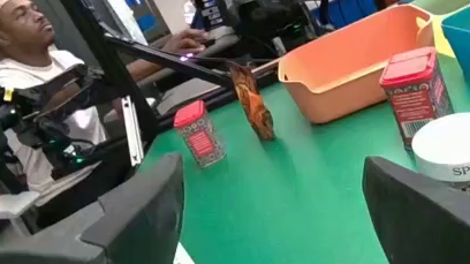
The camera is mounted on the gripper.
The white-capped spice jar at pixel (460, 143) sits 18.7 cm from the camera.
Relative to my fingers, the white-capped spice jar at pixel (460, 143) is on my right.
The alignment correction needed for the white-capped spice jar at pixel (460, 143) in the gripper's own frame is 9.9 cm to the right and 2.8 cm down.
